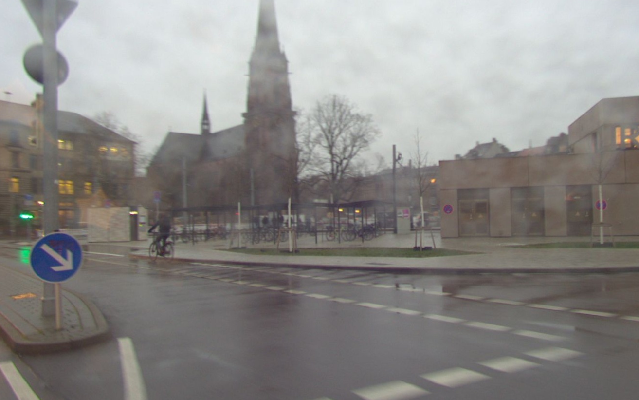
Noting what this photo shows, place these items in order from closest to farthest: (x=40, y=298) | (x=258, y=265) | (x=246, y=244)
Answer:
(x=40, y=298), (x=258, y=265), (x=246, y=244)

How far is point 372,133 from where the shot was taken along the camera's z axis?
258ft

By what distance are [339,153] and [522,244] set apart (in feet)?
172

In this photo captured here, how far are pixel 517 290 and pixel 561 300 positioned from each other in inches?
95.4

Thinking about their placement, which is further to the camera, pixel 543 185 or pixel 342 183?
pixel 342 183

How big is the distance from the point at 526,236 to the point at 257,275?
2012cm

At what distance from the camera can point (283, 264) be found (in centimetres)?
1512

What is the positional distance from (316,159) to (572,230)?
5564cm

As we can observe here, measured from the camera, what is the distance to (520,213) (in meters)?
27.7

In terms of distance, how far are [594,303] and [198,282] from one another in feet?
76.6

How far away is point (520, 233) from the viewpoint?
2765cm

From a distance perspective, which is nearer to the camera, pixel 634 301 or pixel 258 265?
pixel 258 265

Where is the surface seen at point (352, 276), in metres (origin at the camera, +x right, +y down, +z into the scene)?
(0.87, 1.94, 12.60)

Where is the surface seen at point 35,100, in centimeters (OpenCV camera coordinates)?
(-419, -143, 743)

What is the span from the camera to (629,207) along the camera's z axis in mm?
25724

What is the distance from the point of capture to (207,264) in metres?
17.0

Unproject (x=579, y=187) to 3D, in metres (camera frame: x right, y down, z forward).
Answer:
(14.74, -0.70, 26.74)

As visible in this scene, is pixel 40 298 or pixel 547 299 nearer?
pixel 40 298

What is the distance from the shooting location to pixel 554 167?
26844 millimetres

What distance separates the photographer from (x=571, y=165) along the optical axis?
26575mm

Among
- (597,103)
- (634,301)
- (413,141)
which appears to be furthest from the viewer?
(597,103)

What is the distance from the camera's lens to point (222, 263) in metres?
16.7

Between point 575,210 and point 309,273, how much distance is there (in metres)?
20.4
